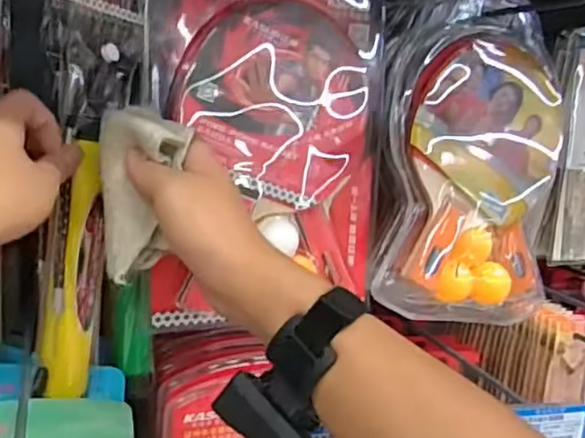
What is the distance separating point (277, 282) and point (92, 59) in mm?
213

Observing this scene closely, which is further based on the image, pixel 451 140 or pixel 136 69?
pixel 451 140

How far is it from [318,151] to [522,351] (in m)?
0.327

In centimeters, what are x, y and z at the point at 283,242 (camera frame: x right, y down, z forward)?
(-0.7, 1.9, 50.7)

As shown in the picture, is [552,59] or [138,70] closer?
[138,70]

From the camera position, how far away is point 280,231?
0.510 metres

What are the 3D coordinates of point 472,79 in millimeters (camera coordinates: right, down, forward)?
(156, -121, 541)

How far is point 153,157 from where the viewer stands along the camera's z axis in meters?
0.397

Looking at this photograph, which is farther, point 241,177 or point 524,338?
point 524,338

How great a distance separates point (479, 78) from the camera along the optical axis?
1.774 ft

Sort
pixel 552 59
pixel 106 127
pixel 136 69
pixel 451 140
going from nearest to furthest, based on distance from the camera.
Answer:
1. pixel 106 127
2. pixel 136 69
3. pixel 451 140
4. pixel 552 59

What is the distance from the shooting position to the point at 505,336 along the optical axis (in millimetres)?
671

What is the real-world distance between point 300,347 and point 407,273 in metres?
0.222

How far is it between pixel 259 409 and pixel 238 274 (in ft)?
0.253

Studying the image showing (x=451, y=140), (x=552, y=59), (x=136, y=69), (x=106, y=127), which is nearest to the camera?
(x=106, y=127)

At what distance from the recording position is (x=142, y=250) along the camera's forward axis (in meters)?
0.399

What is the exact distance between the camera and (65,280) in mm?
456

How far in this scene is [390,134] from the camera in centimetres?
54.4

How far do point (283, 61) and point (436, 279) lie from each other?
22.2cm

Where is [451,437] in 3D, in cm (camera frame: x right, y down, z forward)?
(7.3, 10.1, 28.5)

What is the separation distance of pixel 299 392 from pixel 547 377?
0.398 m

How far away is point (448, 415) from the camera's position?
29.1 cm

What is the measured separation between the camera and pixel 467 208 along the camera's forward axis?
0.537 metres
